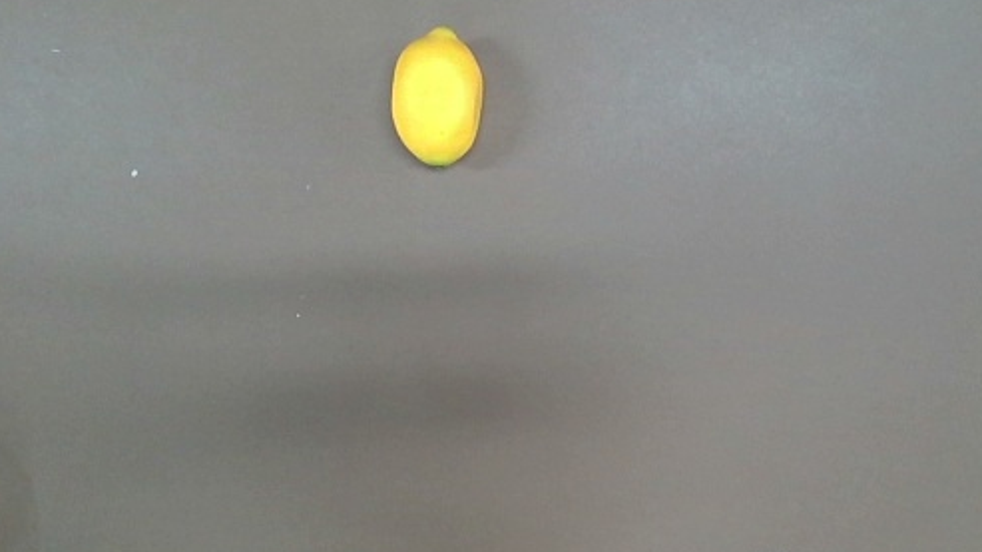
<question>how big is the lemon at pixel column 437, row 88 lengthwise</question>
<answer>0.089 m.</answer>
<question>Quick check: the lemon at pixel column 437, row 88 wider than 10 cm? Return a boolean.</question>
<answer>False</answer>
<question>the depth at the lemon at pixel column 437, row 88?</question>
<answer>0.496 m.</answer>
